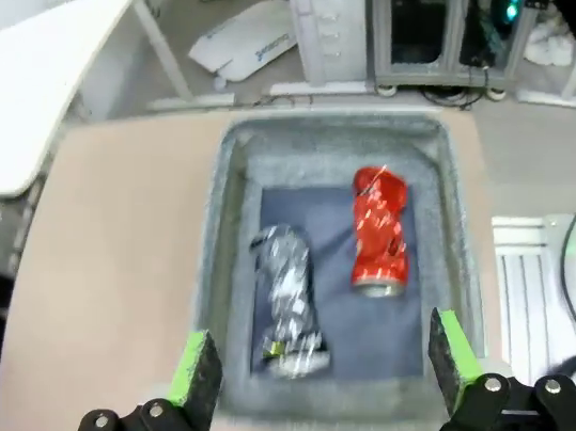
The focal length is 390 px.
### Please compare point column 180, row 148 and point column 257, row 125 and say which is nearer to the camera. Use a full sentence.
Comparing how far point column 180, row 148 and point column 257, row 125 are from the camera, the nearer is point column 257, row 125.

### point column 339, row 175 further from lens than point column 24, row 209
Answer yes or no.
No

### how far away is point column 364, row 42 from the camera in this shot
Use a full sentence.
The camera sees point column 364, row 42 at a depth of 1.398 m.

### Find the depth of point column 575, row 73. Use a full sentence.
From the lens, point column 575, row 73 is about 1.326 m away.

